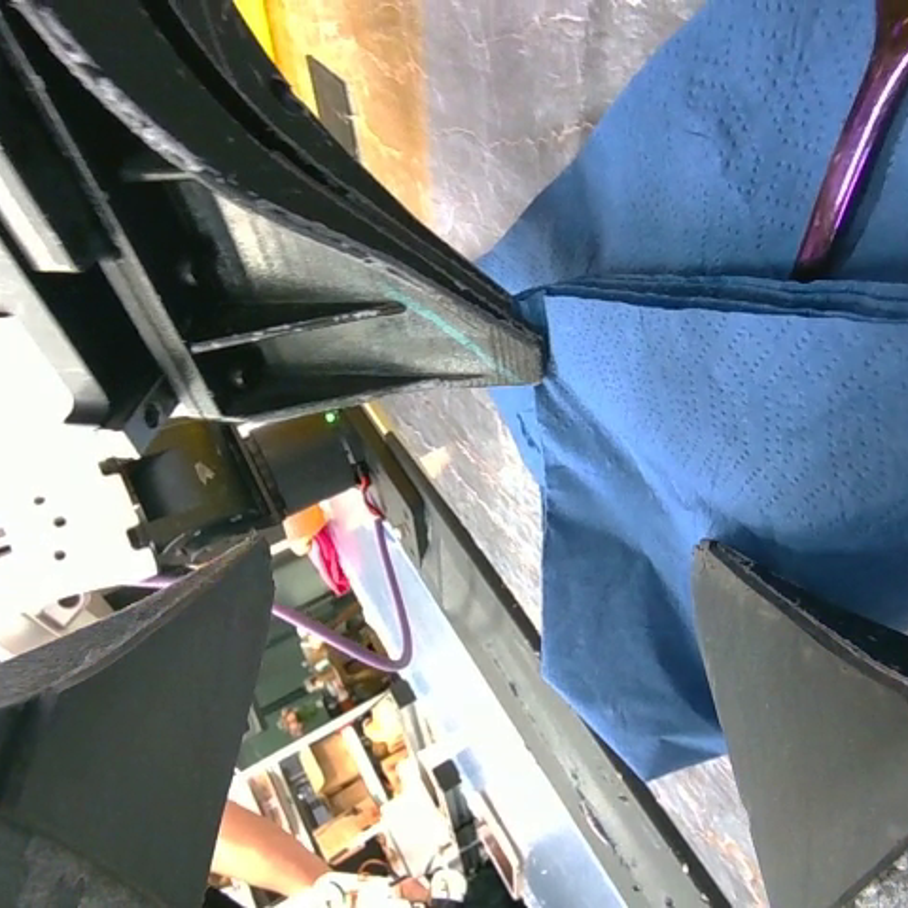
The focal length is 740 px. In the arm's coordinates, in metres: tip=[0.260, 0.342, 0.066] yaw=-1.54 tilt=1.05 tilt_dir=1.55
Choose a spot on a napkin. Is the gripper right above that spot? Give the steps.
Napkin: at (778, 426)
Spot straight below the gripper: (644, 479)
Error right in the image ≈ 0.026 m
Error up in the image ≈ 0.039 m
Image right, in the arm's axes = (cos(yaw), sin(yaw)) = (cos(-1.54), sin(-1.54)) = (0.031, -1.000)
Image up, in the arm's axes = (-sin(yaw), cos(yaw)) = (1.000, 0.031)
Move = error right × image right + error up × image up = 0.026 × (0.031, -1.000) + 0.039 × (1.000, 0.031) = (0.040, -0.025) m
New position = tip + move = (0.260, 0.342) + (0.040, -0.025) = (0.300, 0.317) m
Distance to move = √(0.040² + (-0.025)²) = 0.047 m
Lined up (within 0.02 m)? 0.047 ≥ 0.02, so no
